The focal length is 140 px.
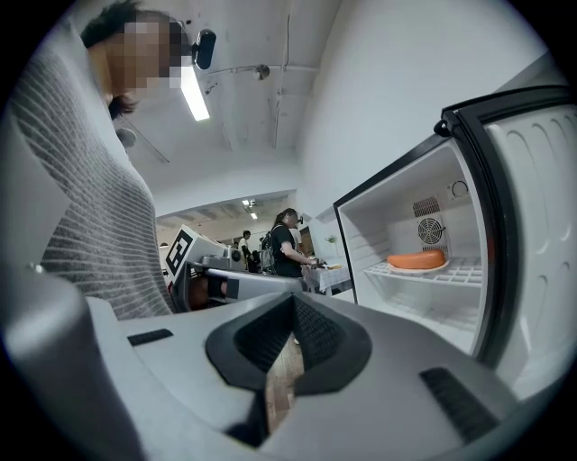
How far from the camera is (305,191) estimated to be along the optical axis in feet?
9.052

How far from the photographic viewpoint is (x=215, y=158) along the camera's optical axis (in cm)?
240.4

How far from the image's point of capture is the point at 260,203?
14.327 ft

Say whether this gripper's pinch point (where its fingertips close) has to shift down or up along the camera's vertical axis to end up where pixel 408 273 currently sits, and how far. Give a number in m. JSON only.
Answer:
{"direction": "down", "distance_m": 0.065}

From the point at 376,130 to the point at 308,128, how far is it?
4.869 feet

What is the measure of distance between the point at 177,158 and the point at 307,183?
2811 mm

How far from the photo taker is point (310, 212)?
2.675m

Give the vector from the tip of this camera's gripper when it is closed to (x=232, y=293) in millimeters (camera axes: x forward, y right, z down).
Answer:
(6, -47, 8)

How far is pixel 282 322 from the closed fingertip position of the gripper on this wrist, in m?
0.026

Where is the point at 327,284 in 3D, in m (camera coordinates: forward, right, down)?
(1.266, 0.371, 0.584)

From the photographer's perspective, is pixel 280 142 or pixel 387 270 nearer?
pixel 387 270

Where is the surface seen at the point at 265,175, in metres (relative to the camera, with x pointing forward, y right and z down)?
(2.622, -0.503, -1.038)

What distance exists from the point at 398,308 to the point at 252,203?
4.382m

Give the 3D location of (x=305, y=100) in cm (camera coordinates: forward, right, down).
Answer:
(166.8, 23.0, -197.9)

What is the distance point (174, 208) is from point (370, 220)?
308.6 centimetres

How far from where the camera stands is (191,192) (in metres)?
2.266

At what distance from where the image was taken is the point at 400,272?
0.963ft

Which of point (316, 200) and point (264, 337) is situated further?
point (316, 200)

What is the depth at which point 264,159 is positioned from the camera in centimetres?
264.2

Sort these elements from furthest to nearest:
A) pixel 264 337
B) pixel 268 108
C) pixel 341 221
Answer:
pixel 268 108
pixel 341 221
pixel 264 337

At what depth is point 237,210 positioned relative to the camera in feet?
14.042

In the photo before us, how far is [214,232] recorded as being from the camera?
13.981ft

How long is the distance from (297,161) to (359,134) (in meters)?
1.903

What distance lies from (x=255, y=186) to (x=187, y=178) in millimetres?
1407

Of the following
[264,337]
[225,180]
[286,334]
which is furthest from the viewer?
[225,180]

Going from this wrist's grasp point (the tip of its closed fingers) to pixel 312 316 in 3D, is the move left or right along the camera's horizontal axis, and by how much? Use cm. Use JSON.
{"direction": "right", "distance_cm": 2.1}

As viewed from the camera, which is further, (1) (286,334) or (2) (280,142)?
(2) (280,142)
